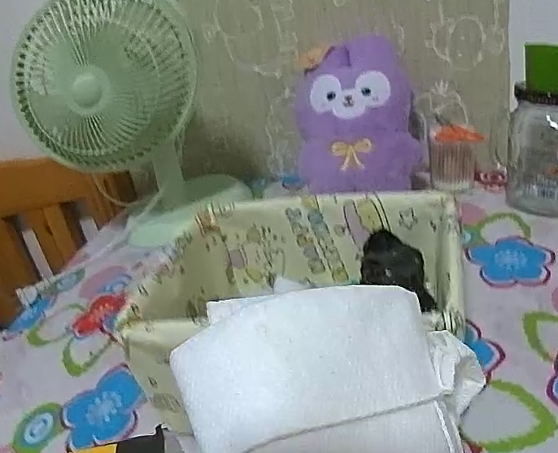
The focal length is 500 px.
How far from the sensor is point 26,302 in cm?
55.5

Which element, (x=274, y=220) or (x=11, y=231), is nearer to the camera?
(x=274, y=220)

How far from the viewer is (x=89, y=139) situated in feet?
1.685

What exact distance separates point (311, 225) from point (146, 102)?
23.4 centimetres

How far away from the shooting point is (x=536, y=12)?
1.721 feet

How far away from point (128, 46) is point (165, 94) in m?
0.066

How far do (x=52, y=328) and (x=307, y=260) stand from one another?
29.6 centimetres

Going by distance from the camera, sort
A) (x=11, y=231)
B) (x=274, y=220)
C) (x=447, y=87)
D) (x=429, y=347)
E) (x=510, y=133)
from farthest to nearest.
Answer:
(x=11, y=231)
(x=447, y=87)
(x=510, y=133)
(x=274, y=220)
(x=429, y=347)

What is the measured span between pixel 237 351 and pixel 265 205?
0.299 metres

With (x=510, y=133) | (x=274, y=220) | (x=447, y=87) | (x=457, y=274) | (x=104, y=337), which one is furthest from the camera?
(x=447, y=87)

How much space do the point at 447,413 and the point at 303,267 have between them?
12.09 inches

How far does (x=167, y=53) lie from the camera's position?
1.564 ft

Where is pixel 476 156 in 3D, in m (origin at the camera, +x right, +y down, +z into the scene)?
(0.247, -0.099, 0.613)

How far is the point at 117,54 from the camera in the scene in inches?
18.24

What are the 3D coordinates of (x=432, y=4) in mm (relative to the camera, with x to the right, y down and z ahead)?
(169, -286, 563)

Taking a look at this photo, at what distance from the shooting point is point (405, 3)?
57.2cm

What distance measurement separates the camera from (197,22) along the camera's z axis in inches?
25.86

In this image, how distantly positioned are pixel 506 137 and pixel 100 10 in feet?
1.659

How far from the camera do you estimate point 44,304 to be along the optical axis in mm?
551

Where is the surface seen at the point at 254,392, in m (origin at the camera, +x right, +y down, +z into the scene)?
(-0.005, 0.030, 0.089)

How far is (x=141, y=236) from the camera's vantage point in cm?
62.3

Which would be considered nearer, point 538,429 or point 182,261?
point 538,429

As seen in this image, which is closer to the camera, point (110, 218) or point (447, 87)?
point (447, 87)
